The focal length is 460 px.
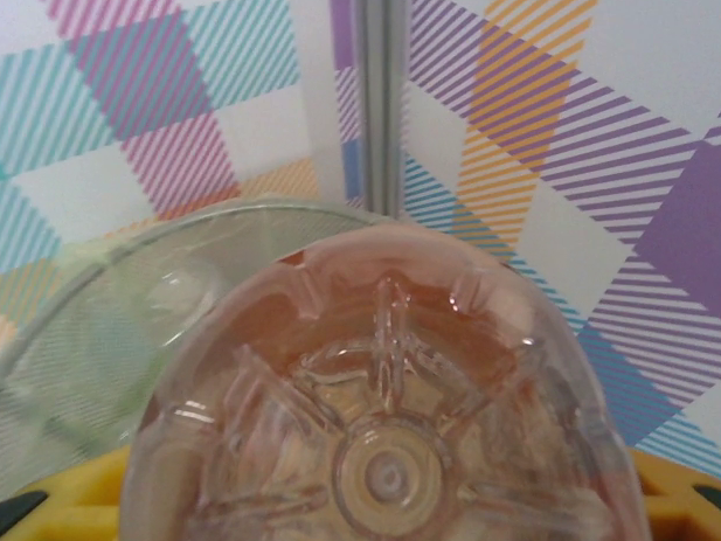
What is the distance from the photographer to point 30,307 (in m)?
0.462

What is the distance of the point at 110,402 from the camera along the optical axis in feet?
0.958

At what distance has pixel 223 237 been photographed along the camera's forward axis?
306 millimetres

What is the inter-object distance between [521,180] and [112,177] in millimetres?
360

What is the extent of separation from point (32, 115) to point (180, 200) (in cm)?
14.6

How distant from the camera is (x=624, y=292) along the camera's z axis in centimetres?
32.8

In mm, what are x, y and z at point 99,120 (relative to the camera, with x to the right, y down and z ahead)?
(-216, -124, 376)

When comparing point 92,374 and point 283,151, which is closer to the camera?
point 92,374

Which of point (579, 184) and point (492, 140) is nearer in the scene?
point (579, 184)

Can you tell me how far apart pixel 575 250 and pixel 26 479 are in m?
0.376

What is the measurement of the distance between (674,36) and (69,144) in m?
0.426

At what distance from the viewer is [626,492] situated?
0.060 m

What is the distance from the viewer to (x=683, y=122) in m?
0.244

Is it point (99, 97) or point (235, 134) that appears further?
point (235, 134)

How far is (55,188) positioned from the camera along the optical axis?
39.5 cm

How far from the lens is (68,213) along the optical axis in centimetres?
41.6

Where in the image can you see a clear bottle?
(387, 431)

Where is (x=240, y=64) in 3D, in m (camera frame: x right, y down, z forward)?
(-0.107, -0.182, 0.404)
